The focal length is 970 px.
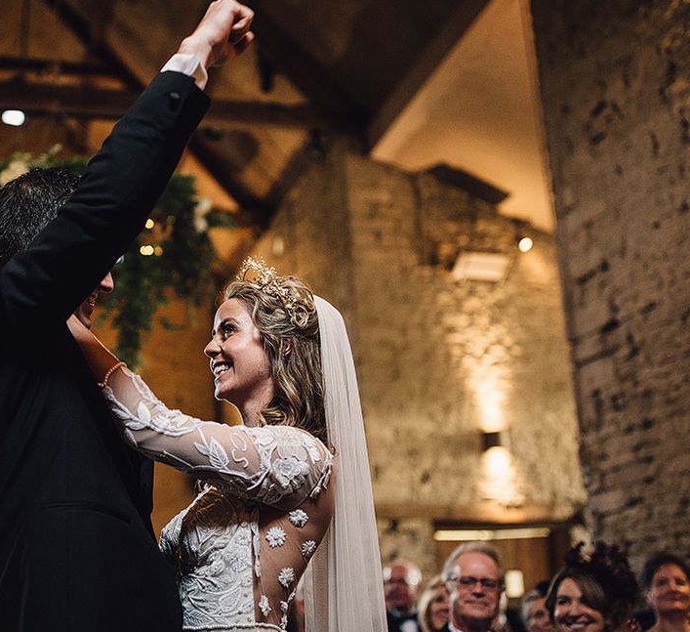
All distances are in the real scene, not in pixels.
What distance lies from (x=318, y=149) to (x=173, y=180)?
393cm

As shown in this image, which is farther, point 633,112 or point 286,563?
point 633,112

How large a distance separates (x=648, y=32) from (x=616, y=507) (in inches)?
99.5

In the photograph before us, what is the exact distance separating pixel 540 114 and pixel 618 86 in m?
1.04

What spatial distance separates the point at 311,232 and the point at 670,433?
17.7 ft

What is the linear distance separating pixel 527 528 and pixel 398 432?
157 centimetres

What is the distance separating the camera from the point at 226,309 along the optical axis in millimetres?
2083

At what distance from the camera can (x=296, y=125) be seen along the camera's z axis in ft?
29.2

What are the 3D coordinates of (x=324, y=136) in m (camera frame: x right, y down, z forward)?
(-0.19, -1.69, 9.12)

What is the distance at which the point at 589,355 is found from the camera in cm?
557

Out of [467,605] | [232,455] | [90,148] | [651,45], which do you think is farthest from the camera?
[90,148]

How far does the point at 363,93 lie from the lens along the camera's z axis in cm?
897

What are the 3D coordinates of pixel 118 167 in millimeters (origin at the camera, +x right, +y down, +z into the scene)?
(-293, -192, 1254)

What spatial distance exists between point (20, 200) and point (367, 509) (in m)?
1.02

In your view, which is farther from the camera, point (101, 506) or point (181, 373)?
point (181, 373)

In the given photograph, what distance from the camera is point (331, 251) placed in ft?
30.0

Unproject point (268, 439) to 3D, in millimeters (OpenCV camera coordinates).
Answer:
(-139, 225, 1774)

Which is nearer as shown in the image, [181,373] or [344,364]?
[344,364]

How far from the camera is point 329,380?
2.05 m

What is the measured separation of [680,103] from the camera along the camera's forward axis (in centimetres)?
483

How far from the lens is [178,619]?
57.0 inches

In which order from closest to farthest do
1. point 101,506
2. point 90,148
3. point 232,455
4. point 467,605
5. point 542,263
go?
point 101,506 → point 232,455 → point 467,605 → point 542,263 → point 90,148

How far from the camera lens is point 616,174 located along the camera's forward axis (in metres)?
5.31
